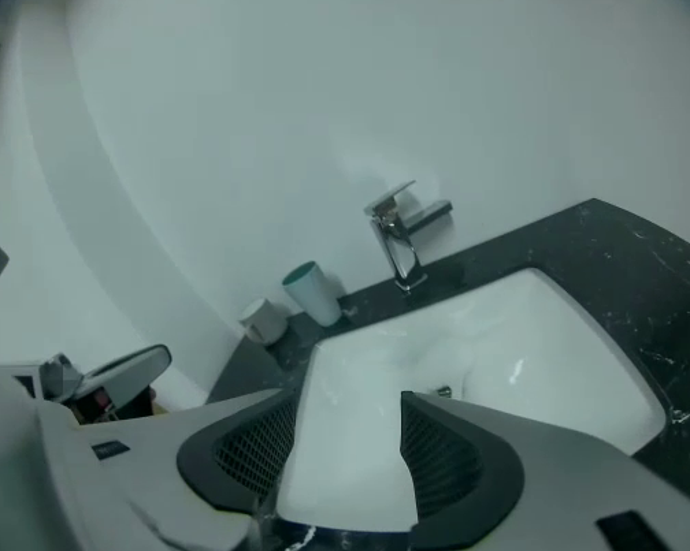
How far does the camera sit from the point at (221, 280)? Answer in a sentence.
The camera is 49.9 centimetres from the point at (221, 280).
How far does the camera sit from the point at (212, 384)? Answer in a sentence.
The camera is 47.1 centimetres from the point at (212, 384).
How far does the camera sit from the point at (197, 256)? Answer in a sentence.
The camera is 46.6 centimetres from the point at (197, 256).
